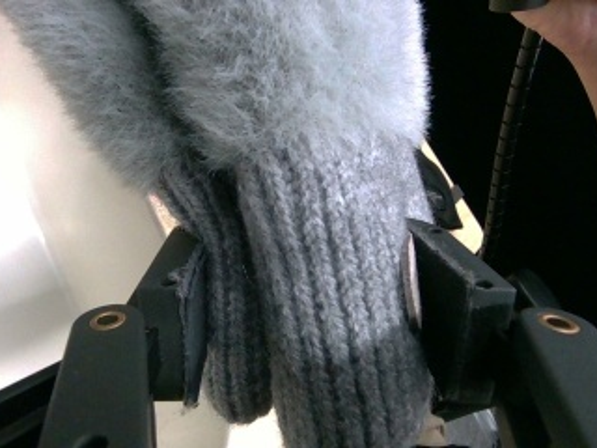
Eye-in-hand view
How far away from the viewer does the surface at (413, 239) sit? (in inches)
3.4 in
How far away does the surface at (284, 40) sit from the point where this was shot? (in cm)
7.3 cm
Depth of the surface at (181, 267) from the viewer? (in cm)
7.4 cm
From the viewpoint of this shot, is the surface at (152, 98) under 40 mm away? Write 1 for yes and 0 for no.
0
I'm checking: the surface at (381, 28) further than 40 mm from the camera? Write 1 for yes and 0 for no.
1
